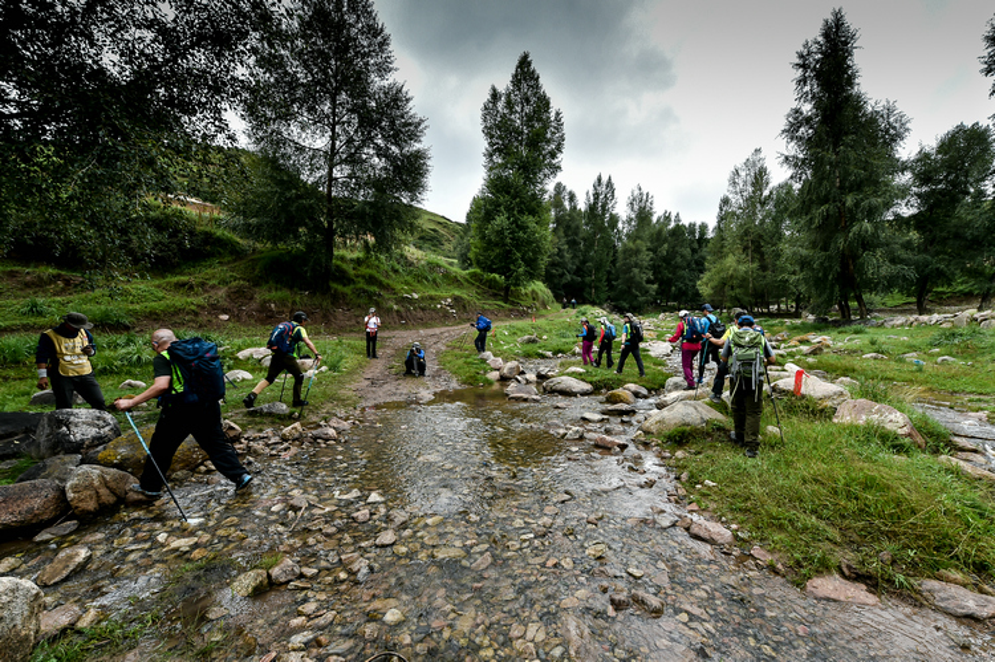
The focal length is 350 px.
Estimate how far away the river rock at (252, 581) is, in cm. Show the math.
Edges: (232, 590), (267, 577)
Real size ~ 37.6 cm
Size in the image = sqrt((267 - 232)**2 + (590 - 577)**2) = 37 px
Distance from the camera = focal length * real size / size in the image = 350 * 37.6 / 37 = 355.7 cm
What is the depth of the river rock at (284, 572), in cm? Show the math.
Edges: (272, 582), (296, 562)
Real size ~ 32.2 cm
Size in the image = sqrt((296 - 272)**2 + (582 - 562)**2) = 31 px
Distance from the camera = focal length * real size / size in the image = 350 * 32.2 / 31 = 363.5 cm
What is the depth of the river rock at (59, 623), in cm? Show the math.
Edges: (37, 637), (81, 611)
Real size ~ 42.0 cm
Size in the image = sqrt((81 - 37)**2 + (637 - 611)**2) = 51 px
Distance from the camera = focal length * real size / size in the image = 350 * 42.0 / 51 = 288.2 cm
